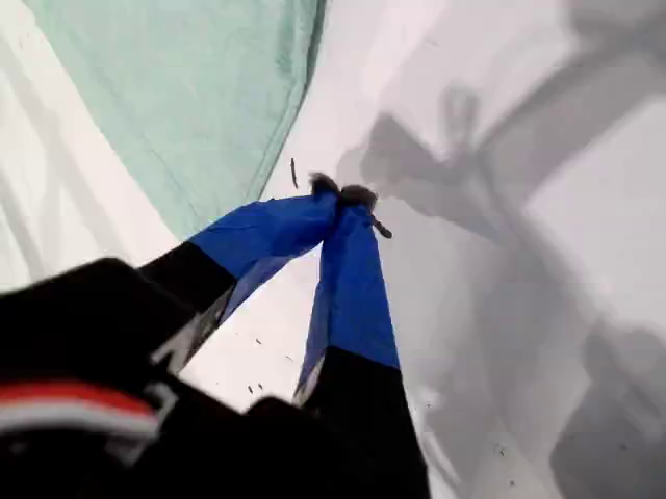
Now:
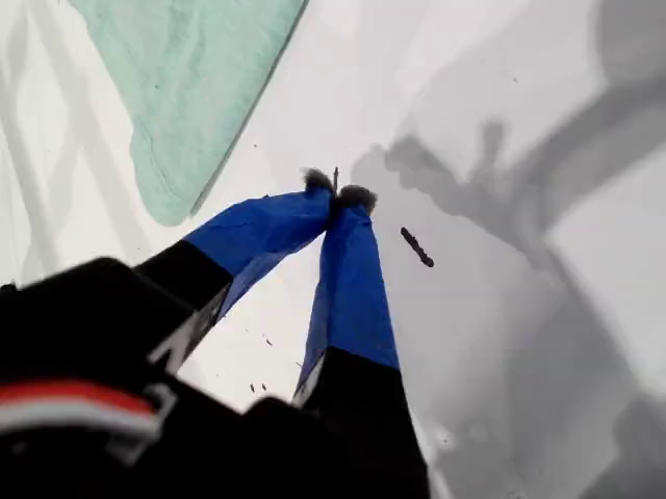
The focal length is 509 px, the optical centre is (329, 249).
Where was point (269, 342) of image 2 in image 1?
[258, 341]
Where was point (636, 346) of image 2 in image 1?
[585, 275]
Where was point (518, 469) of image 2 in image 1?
[501, 418]
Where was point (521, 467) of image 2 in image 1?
[504, 415]
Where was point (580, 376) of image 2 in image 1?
[540, 315]
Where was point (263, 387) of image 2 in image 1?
[260, 386]
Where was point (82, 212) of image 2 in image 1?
[73, 248]
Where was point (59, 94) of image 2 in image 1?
[37, 138]
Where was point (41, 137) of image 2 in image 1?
[25, 183]
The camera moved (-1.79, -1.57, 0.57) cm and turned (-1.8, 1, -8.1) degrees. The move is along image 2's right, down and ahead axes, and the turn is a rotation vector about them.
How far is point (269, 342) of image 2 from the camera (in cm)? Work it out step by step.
Match in image 1: (258, 341)
Lens distortion: small
Corrected for the turn = (258, 341) rotated by (1.8, -1, 8.1) degrees = (238, 313)
Disparity in x = 238 - 269 = -31 px
Pixels from centre = 238 - 329 = -91 px
Depth = (focal length * move right - pixels from centre * move ahead) / disparity = (509 * (-1.79) - (-91) * 0.57) / (-31) = (-911.11 - (-51.87)) / (-31) = -859.24 / (-31) = 27.7 cm
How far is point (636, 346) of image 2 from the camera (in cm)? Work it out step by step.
Match in image 1: (585, 275)
Lens distortion: small
Corrected for the turn = (585, 275) rotated by (1.8, -1, 8.1) degrees = (568, 294)
Disparity in x = 568 - 636 = -68 px
Pixels from centre = 568 - 329 = 239 px
Depth = (focal length * move right - pixels from centre * move ahead) / disparity = (509 * (-1.79) - 239 * 0.57) / (-68) = (-911.11 - 136.23) / (-68) = -1047.34 / (-68) = 15.4 cm
